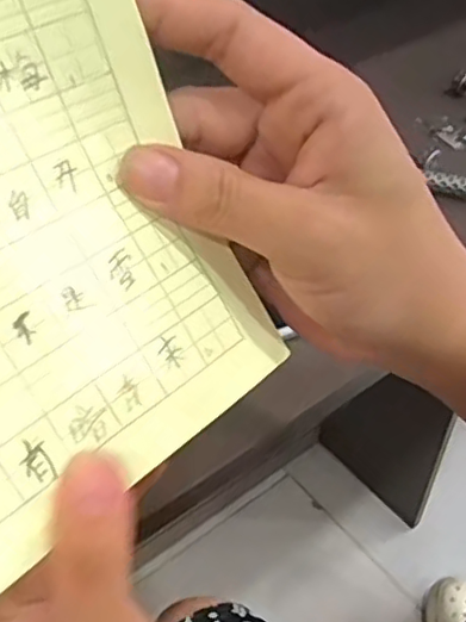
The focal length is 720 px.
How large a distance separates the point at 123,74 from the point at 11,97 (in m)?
0.030

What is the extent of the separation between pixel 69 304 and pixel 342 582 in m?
1.073

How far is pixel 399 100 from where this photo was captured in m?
0.555

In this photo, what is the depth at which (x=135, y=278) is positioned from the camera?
19.6 centimetres

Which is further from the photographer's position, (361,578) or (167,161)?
(361,578)

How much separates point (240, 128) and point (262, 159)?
0.44 inches

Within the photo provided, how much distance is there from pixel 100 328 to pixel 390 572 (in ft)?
3.599

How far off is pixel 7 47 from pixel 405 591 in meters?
1.140

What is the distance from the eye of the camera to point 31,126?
0.602 ft

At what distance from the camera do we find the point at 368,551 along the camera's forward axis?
1175 millimetres

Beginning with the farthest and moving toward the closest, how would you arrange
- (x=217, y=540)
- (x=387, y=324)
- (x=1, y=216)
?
(x=217, y=540) > (x=387, y=324) > (x=1, y=216)

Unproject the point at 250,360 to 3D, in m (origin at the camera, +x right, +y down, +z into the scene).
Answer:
(0.006, 0.015, 0.214)

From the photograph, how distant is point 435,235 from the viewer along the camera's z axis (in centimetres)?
20.3

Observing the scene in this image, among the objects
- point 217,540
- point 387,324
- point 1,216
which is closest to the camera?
point 1,216

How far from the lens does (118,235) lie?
19.5 cm

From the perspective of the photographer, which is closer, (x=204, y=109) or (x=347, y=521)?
(x=204, y=109)

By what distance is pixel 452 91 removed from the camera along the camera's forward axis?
529 millimetres

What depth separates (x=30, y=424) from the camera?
0.177m

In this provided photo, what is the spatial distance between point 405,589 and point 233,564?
11.34 inches

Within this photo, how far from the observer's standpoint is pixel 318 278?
19.3 centimetres

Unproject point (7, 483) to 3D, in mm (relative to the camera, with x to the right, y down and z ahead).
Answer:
(-53, 41, 173)

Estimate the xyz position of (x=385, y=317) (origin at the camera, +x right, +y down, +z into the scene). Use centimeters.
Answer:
(4.3, 0.2, 19.8)

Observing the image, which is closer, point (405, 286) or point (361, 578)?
point (405, 286)
